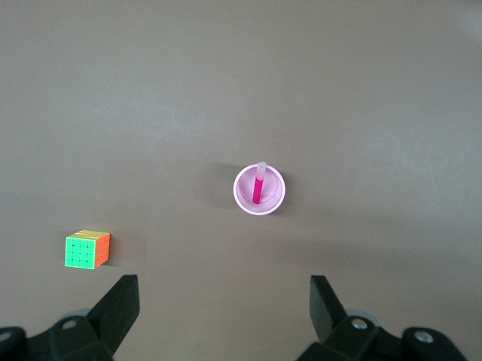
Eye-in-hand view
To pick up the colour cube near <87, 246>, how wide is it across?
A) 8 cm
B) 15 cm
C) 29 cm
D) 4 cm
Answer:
A
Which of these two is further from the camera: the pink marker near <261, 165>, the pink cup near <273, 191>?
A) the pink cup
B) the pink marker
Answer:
A
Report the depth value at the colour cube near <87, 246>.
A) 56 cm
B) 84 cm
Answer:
A
